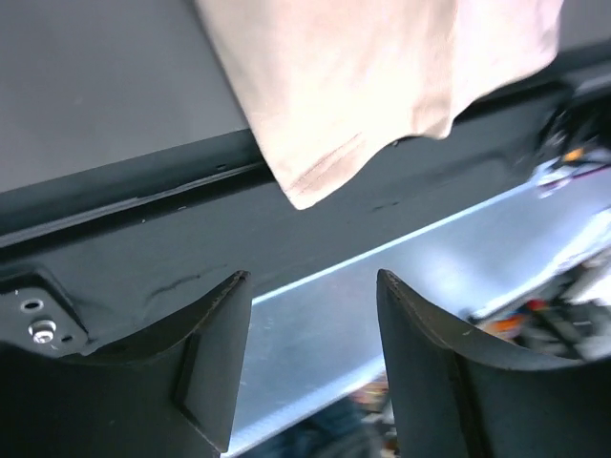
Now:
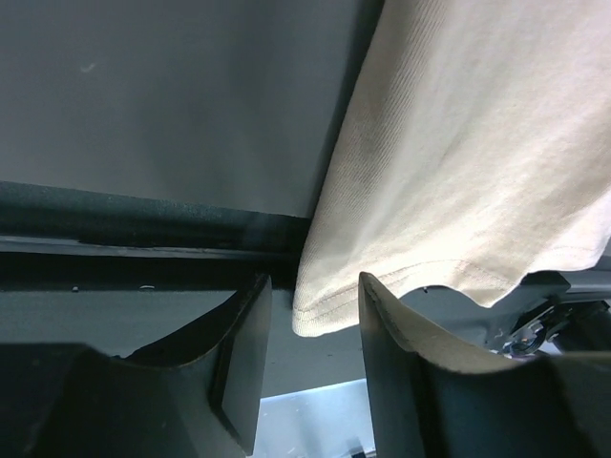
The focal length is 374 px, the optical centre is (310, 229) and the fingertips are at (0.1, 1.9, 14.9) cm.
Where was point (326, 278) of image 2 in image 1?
[290, 162]
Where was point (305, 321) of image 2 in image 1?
[294, 196]
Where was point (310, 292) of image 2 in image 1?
[285, 175]
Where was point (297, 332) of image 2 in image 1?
[296, 207]
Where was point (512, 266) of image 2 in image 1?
[441, 96]
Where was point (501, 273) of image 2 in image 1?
[437, 105]
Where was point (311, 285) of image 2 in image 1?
[281, 170]
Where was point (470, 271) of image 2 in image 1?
[417, 114]
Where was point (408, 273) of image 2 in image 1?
[363, 137]
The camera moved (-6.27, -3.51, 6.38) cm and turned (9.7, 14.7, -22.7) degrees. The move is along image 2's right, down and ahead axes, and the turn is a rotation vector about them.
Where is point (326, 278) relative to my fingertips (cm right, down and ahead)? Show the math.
Match in image 1: (290, 162)
Lens distortion: small
With the camera's turn undone = (290, 162) rotated by (-9.7, -14.7, 22.7) degrees = (210, 202)
Disparity in x = 210 - 326 = -116 px
Pixels from centre = 210 - 310 = -100 px
Depth = (focal length * move right - pixels from centre * move ahead) / disparity = (374 * (-6.27) - (-100) * 6.38) / (-116) = (-2344.98 - (-638)) / (-116) = -1706.98 / (-116) = 14.7 cm
Right of the camera = (x - centre x) * depth / focal length = (326 - 310) * 14.7 / 374 = 0.6 cm
Down from the camera = (y - centre y) * depth / focal length = (278 - 229) * 14.7 / 374 = 1.9 cm
Offset = (right, down, depth) - fingertips = (0.6, 1.9, 14.7) - (0.1, 1.9, 14.9) = (0.5, 0.0, -0.2) cm
Is that point where the fingertips would close? yes
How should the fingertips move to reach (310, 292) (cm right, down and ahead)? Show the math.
Match in image 1: (285, 175)
Lens distortion: small
With the camera's turn undone = (285, 175) rotated by (-9.7, -14.7, 22.7) degrees = (200, 211)
Disparity in x = 200 - 310 = -110 px
Pixels from centre = 200 - 310 = -110 px
Depth = (focal length * move right - pixels from centre * move ahead) / disparity = (374 * (-6.27) - (-110) * 6.38) / (-110) = (-2344.98 - (-701.8)) / (-110) = -1643.18 / (-110) = 14.9 cm
Right of the camera = (x - centre x) * depth / focal length = (310 - 310) * 14.9 / 374 = 0.0 cm
Down from the camera = (y - centre y) * depth / focal length = (292 - 229) * 14.9 / 374 = 2.5 cm
Offset = (right, down, depth) - fingertips = (0.0, 2.5, 14.9) - (0.1, 1.9, 14.9) = (-0.1, 0.6, 0.0) cm
Is that point where the fingertips would close? yes
